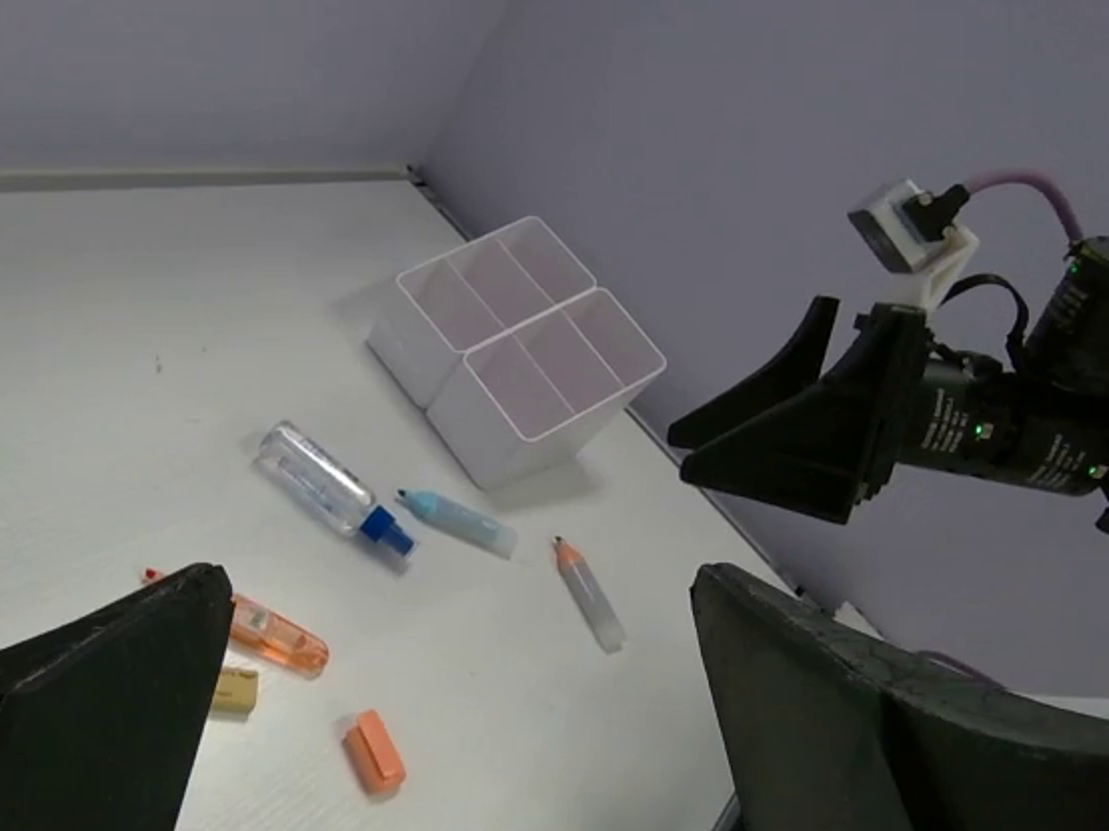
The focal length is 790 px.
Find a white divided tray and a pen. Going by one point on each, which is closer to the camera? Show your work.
White divided tray: pixel (491, 285), depth ~ 71.4 cm
Pen: pixel (571, 565), depth ~ 64.2 cm
Compare the depths: 64.2 < 71.4
Closer to the camera: pen
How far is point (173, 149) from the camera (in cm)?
71.4
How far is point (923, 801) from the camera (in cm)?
7.2
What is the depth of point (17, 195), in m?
0.591
